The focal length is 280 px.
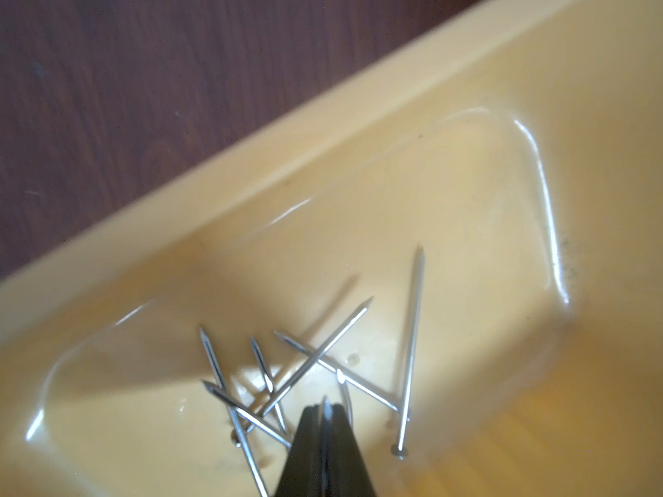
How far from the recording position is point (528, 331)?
0.476ft

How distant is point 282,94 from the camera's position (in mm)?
92

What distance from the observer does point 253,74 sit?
0.291 feet

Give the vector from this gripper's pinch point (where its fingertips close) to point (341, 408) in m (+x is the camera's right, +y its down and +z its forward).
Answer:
(0.005, -0.003, -0.003)

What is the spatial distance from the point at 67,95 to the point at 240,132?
0.047 m

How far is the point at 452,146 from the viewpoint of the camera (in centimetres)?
11.3

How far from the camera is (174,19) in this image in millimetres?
81

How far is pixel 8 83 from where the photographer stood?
7.4 cm

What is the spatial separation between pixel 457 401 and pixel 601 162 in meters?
0.114

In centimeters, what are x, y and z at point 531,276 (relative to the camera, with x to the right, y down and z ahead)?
(9.8, 1.3, 13.9)

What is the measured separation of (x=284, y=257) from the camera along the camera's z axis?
0.340 ft

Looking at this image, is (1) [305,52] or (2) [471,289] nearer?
(1) [305,52]

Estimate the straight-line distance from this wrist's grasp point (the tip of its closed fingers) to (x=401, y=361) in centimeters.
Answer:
4.9

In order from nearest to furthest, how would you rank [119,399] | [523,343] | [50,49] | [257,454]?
[50,49], [119,399], [257,454], [523,343]

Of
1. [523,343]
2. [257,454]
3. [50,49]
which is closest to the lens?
[50,49]

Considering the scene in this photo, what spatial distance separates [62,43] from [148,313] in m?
0.077

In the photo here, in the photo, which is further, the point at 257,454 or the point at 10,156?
the point at 257,454

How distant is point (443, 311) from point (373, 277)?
40mm

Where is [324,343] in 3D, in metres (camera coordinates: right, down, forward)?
(-0.003, 0.037, 0.116)

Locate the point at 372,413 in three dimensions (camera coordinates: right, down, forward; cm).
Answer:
(1.9, 7.3, 13.0)

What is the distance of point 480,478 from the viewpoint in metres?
0.123

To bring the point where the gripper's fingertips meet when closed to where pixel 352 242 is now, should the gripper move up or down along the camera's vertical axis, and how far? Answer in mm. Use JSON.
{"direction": "up", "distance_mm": 55}

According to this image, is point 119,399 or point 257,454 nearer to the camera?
point 119,399

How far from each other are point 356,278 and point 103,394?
3.94 inches

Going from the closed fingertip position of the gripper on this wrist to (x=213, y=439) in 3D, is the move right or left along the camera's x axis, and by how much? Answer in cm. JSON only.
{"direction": "left", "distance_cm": 4.6}

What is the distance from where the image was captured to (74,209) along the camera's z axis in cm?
8.3

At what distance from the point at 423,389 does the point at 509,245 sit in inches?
2.98
